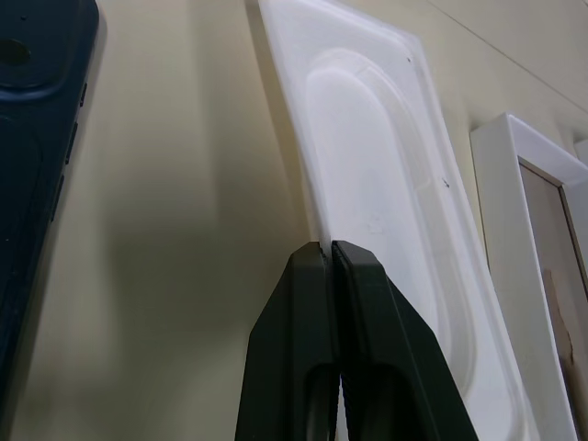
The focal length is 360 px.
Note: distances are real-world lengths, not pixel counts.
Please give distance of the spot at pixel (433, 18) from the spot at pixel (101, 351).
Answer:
Roughly 9.7 in
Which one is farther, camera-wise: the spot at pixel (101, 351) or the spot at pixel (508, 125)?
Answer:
The spot at pixel (508, 125)
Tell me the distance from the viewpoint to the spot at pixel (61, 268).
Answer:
Roughly 3.4 in
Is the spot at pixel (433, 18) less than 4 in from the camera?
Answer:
Nope
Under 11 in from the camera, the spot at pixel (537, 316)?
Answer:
Yep
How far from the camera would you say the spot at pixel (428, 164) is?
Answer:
Roughly 6.0 in
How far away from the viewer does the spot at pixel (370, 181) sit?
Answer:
Roughly 5.3 in
